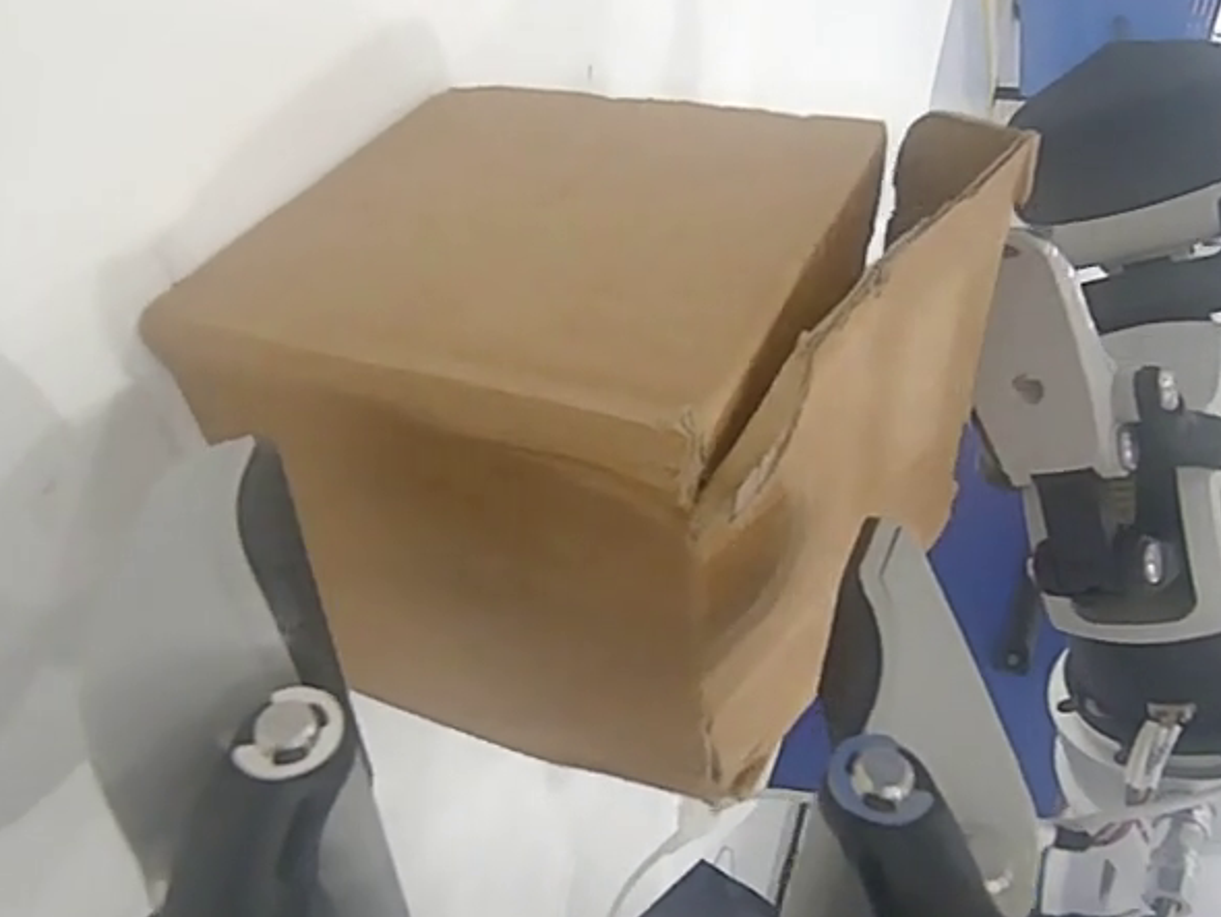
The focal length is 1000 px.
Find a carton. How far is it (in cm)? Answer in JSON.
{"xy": [551, 359], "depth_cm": 11.4}
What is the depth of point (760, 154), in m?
0.146
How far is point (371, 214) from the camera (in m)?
0.144
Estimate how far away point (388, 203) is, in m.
0.145
